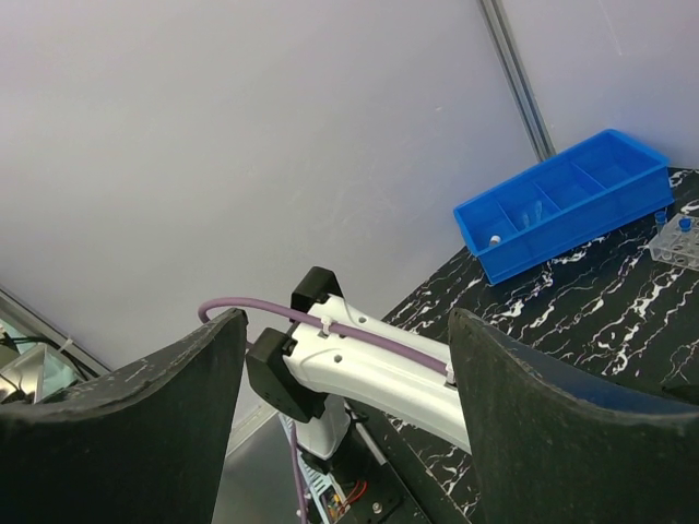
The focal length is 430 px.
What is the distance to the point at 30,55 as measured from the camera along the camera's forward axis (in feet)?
1.984

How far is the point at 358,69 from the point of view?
792 mm

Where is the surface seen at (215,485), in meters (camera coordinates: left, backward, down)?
(0.038, -0.116, 0.060)

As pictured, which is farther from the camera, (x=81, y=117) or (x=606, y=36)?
(x=606, y=36)

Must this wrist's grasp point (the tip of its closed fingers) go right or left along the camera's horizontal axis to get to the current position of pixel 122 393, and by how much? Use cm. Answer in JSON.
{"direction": "left", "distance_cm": 4.1}

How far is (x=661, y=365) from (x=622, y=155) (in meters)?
0.454

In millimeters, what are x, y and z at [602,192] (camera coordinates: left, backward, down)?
(-417, -712, -124)

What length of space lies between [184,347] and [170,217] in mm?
704

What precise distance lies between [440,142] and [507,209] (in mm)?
203

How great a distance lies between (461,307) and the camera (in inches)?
32.38

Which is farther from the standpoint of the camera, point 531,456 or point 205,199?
point 205,199

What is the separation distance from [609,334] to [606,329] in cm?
1.1

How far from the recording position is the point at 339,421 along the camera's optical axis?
1.674 ft

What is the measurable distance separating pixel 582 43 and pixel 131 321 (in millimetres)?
957

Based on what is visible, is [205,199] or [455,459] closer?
[455,459]

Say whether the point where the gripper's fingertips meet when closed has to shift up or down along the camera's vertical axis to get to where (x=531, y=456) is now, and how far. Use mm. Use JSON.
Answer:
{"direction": "down", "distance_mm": 18}

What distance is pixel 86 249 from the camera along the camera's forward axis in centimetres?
70.8

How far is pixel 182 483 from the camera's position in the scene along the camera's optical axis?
3.67 inches

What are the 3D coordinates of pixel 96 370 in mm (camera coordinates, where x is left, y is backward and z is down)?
(465, -766, 188)

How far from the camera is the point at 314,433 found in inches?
20.56

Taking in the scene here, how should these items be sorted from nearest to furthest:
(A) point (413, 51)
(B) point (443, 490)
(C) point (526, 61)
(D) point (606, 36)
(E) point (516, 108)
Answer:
(B) point (443, 490) → (D) point (606, 36) → (A) point (413, 51) → (C) point (526, 61) → (E) point (516, 108)

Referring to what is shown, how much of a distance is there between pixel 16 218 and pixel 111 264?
0.487 ft

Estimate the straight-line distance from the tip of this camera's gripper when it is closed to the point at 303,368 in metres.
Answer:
0.166

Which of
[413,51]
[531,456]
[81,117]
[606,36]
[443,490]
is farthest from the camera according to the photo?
[413,51]

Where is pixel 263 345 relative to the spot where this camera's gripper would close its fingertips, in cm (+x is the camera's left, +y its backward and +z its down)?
(6.3, -15.8, 3.7)

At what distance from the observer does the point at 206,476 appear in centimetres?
10.8

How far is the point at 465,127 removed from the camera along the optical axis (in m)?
0.920
